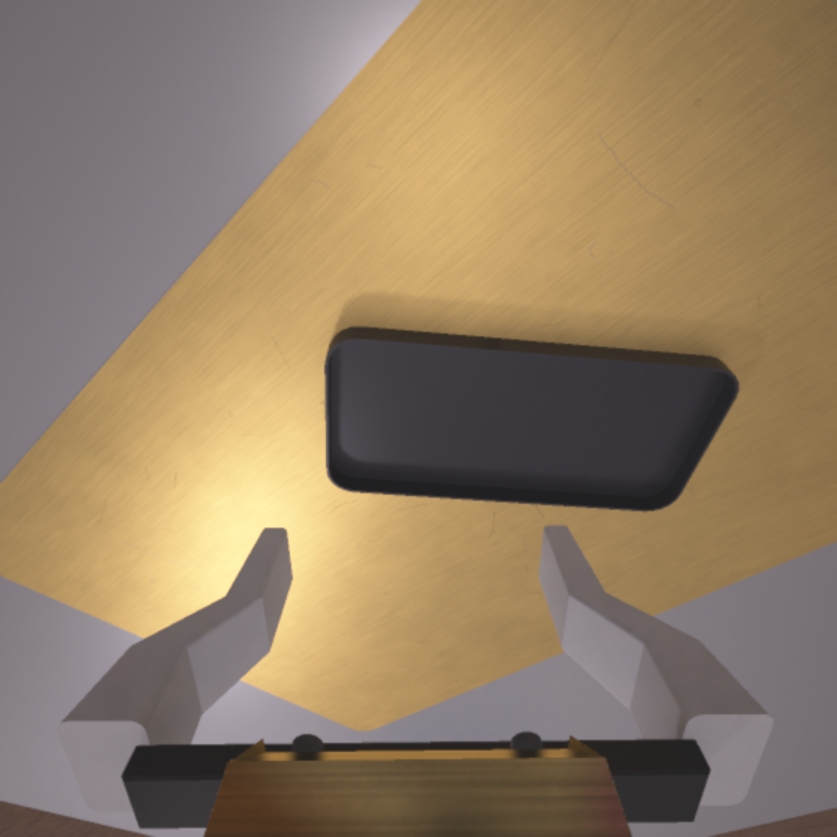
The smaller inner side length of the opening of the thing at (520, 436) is 9.4cm.
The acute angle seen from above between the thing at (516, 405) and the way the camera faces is 84°.
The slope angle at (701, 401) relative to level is 0°.
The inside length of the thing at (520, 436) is 19.3cm.
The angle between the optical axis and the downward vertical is 38°.
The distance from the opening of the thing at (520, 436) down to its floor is 1.0cm.
